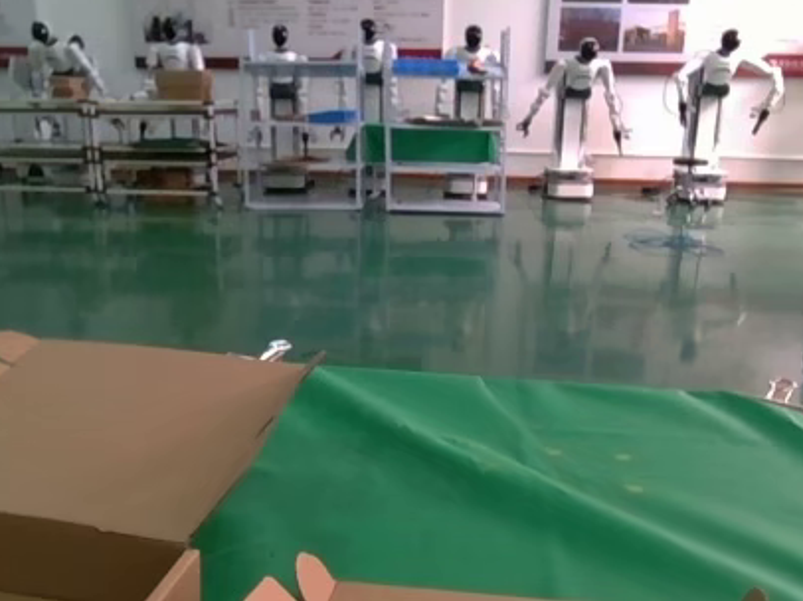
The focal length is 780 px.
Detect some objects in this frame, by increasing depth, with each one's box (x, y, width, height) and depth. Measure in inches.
1. white humanoid robot: [435, 24, 67, 174], 179.1 in
2. white humanoid robot: [672, 30, 111, 178], 181.3 in
3. small brown cardboard box: [154, 69, 60, 34], 183.9 in
4. white humanoid robot: [516, 38, 113, 162], 184.8 in
5. white humanoid robot: [338, 18, 62, 105], 185.9 in
6. white humanoid robot: [257, 24, 52, 170], 191.4 in
7. white humanoid robot: [144, 18, 62, 55], 191.8 in
8. metal shelf rack: [382, 28, 128, 187], 191.9 in
9. small brown cardboard box: [51, 75, 38, 26], 194.3 in
10. white humanoid robot: [28, 22, 79, 75], 196.5 in
11. metal shelf rack: [237, 38, 129, 174], 199.9 in

